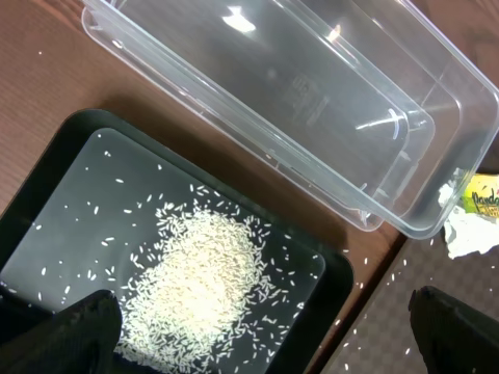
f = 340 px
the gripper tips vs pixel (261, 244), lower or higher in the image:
lower
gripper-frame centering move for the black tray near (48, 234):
left 17 cm / down 8 cm
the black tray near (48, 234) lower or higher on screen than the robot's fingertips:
higher
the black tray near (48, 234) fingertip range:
25 cm
